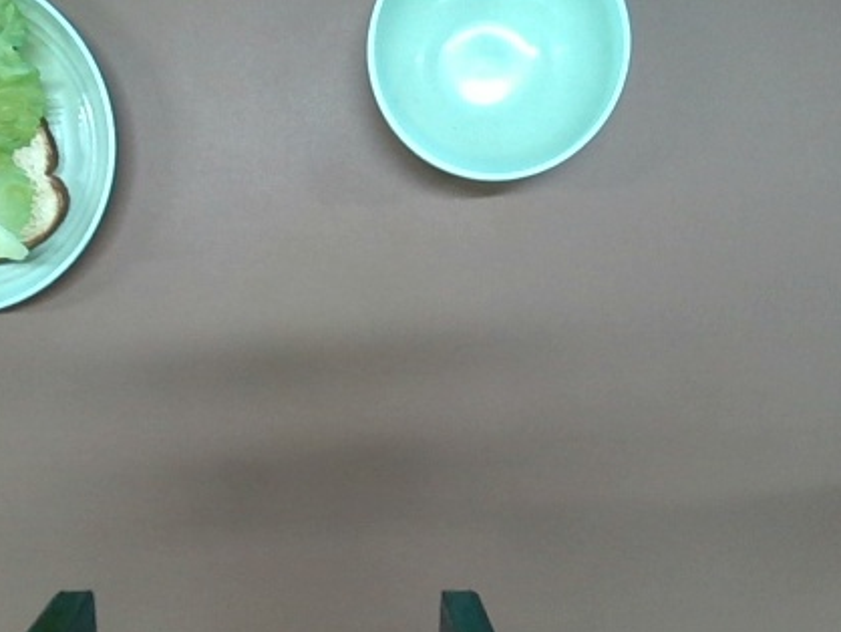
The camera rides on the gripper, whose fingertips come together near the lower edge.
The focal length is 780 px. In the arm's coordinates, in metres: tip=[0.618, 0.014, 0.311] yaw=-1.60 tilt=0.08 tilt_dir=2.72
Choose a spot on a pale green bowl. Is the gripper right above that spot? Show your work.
Pale green bowl: at (499, 47)
Where the gripper would land: (315, 347)
Error right in the picture ≈ 0.109 m
Error up in the picture ≈ 0.172 m
Picture right, in the arm's axes = (cos(yaw), sin(yaw)) = (cos(-1.60), sin(-1.60)) = (-0.029, -1.000)
Picture up, in the arm's axes = (-sin(yaw), cos(yaw)) = (1.000, -0.029)
Move = error right · picture right + error up · picture up = 0.109 · (-0.029, -1.000) + 0.172 · (1.000, -0.029) = (0.169, -0.114) m
Target = tip + move = (0.618, 0.014) + (0.169, -0.114) = (0.787, -0.100) m
Distance to move = √(0.169² + (-0.114)²) = 0.204 m
Lined up (within 0.02 m)? 0.204 ≥ 0.02, so no
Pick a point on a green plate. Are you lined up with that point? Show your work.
Green plate: at (91, 139)
Where the gripper would land: (315, 347)
Error right in the picture ≈ -0.129 m
Error up in the picture ≈ 0.127 m
Picture right, in the arm's axes = (cos(yaw), sin(yaw)) = (cos(-1.60), sin(-1.60)) = (-0.029, -1.000)
Picture up, in the arm's axes = (-sin(yaw), cos(yaw)) = (1.000, -0.029)
Move = error right · picture right + error up · picture up = -0.129 · (-0.029, -1.000) + 0.127 · (1.000, -0.029) = (0.131, 0.125) m
Target = tip + move = (0.618, 0.014) + (0.131, 0.125) = (0.749, 0.139) m
Distance to move = √(0.131² + 0.125²) = 0.181 m
Lined up (within 0.02 m)? 0.181 ≥ 0.02, so no
